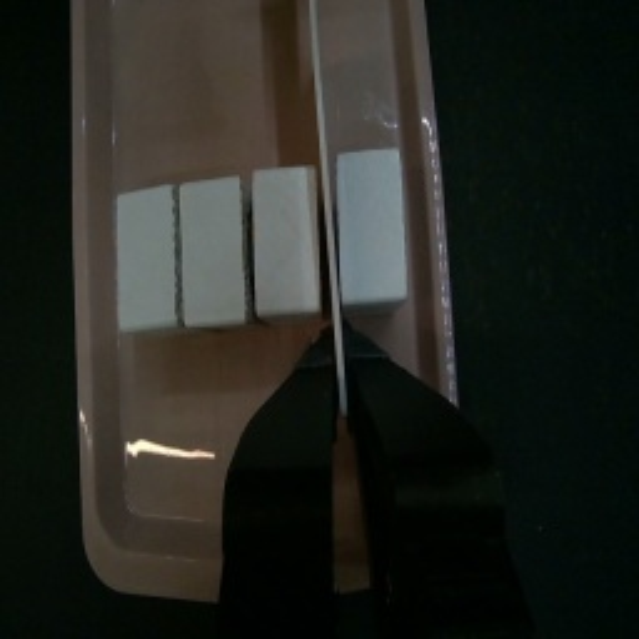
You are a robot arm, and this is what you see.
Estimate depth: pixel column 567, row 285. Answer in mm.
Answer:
The camera is 161 mm from pixel column 567, row 285.
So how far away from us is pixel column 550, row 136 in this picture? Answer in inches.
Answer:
Depth: 7 in.
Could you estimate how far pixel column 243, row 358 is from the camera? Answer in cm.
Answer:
Roughly 16 cm.
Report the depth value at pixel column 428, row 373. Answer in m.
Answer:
It's 0.15 m away.
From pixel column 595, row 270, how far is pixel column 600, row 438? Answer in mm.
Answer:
Roughly 51 mm in a straight line.
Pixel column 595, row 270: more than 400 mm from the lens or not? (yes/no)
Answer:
no
